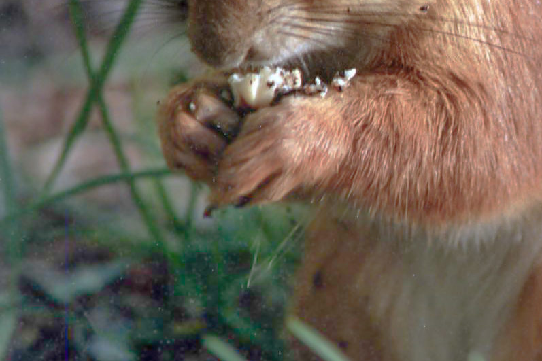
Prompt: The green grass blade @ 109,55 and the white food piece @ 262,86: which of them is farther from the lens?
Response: the green grass blade

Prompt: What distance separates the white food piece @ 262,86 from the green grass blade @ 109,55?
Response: 0.068 m

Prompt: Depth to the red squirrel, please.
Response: 0.329 m

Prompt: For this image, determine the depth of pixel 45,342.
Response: 0.371 m

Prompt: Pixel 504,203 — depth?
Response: 0.329 m

